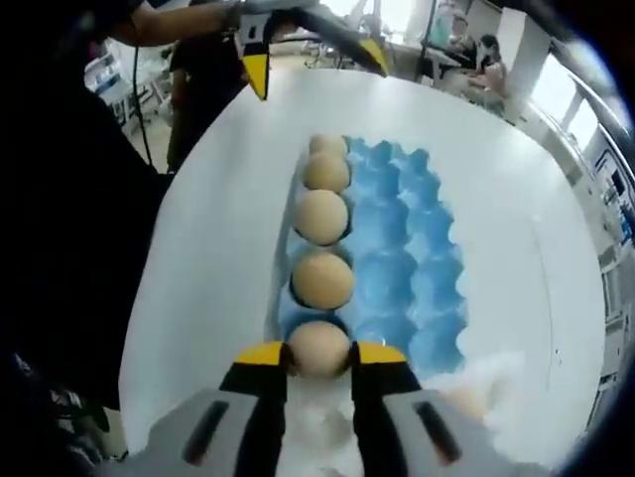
Operator: If the picture loses rows of pixels from its bottom, does the tan egg at pixel <322, 280> outlast the brown egg at pixel <322, 143>?
Robot: no
Operator: If the gripper ignored the item closer to the image's top edge, which of the tan egg at pixel <322, 280> or the brown egg at pixel <322, 143> would it pick?
Robot: the tan egg
Operator: Suppose the brown egg at pixel <322, 143> and the tan egg at pixel <322, 280> traded spots. Would the brown egg at pixel <322, 143> then be farther from the camera than the tan egg at pixel <322, 280>?
Robot: no
